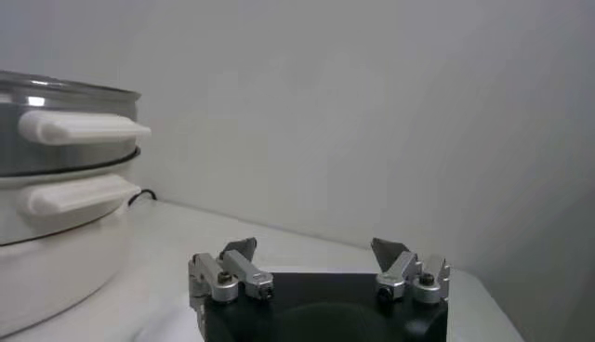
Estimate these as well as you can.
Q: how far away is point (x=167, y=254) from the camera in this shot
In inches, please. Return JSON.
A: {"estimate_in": 17.2}
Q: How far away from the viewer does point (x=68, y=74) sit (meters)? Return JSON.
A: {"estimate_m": 0.642}
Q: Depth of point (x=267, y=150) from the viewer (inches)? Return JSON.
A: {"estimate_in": 22.1}
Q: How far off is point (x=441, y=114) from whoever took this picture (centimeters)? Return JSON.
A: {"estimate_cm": 48.7}
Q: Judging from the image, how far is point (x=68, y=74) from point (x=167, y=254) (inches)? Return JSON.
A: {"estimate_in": 19.3}
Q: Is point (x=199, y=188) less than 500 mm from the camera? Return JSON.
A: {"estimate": false}
